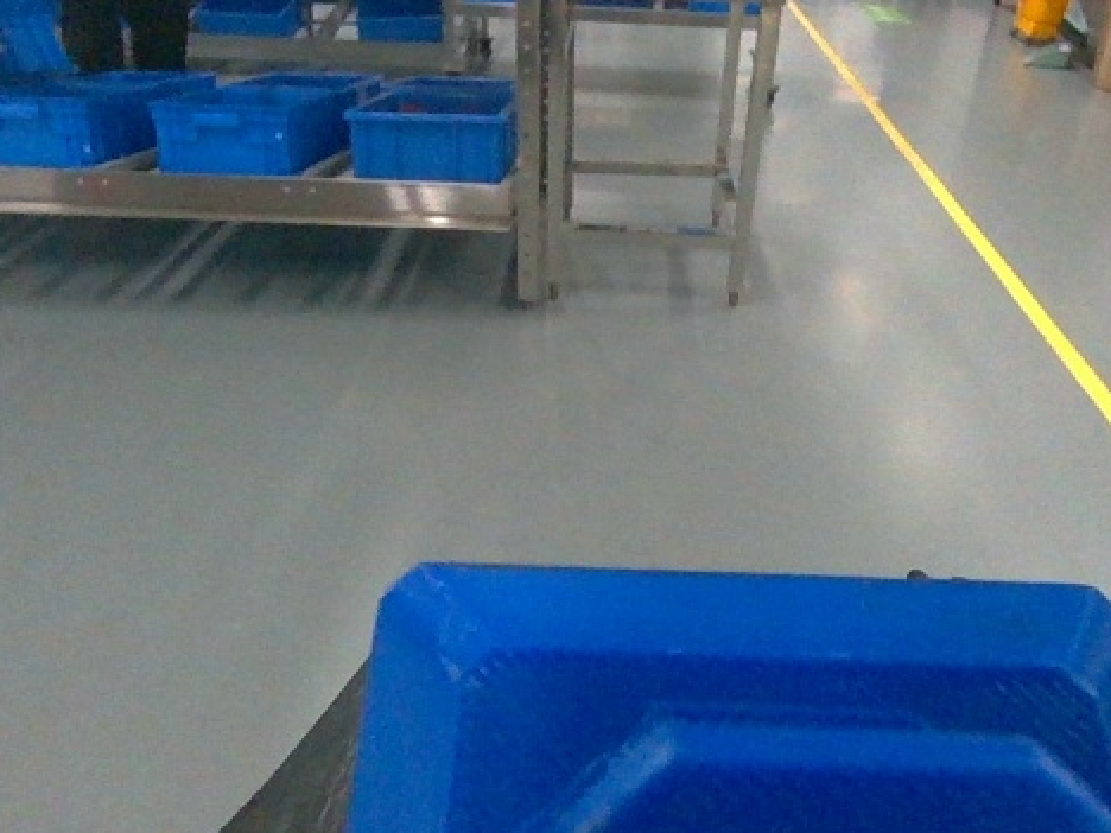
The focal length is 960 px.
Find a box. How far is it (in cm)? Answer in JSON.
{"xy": [418, 131], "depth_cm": 213.7}
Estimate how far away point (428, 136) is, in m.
2.143
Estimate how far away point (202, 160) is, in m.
2.188
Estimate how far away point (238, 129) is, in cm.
215.8
